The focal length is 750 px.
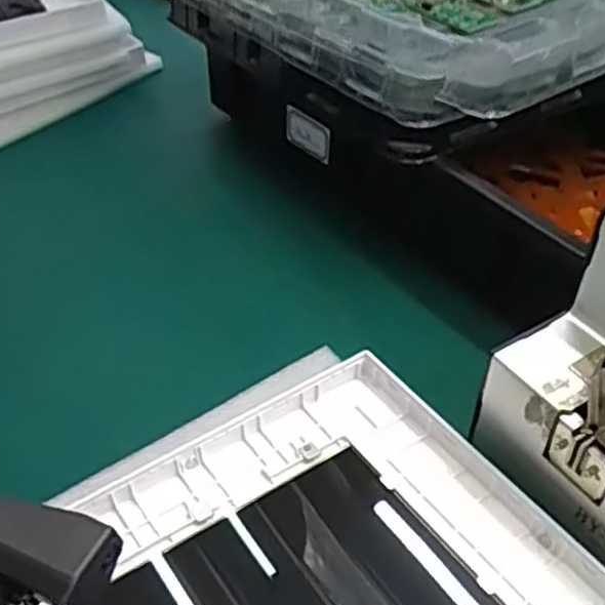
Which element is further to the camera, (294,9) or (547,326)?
(294,9)

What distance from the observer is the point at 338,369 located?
45.7 centimetres

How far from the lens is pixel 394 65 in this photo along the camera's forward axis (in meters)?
0.497

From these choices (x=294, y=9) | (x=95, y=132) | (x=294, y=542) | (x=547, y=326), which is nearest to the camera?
(x=547, y=326)

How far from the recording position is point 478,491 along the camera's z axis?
0.397 meters

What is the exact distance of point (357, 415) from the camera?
444 mm

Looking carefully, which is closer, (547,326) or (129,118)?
(547,326)

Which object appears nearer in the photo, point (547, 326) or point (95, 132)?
point (547, 326)

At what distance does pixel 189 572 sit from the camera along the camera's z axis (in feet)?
4.551

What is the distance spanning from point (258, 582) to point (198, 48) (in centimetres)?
99.3

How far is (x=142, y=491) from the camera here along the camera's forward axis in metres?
0.403

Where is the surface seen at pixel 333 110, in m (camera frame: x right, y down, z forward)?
(0.022, -0.133, 0.560)

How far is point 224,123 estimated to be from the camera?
0.788 metres

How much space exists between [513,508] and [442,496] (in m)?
0.037

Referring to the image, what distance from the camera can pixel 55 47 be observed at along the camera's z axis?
80.3cm

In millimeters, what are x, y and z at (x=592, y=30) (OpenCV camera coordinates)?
(173, -159, 481)

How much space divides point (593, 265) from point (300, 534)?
1014mm

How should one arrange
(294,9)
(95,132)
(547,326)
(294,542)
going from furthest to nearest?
(294,542) → (95,132) → (294,9) → (547,326)

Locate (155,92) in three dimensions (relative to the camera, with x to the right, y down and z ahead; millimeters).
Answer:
(-156, -216, 834)

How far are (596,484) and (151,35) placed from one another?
734mm

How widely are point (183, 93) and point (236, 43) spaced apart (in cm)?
16.2

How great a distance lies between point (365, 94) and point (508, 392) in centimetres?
23.3

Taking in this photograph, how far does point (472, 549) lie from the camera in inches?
14.48
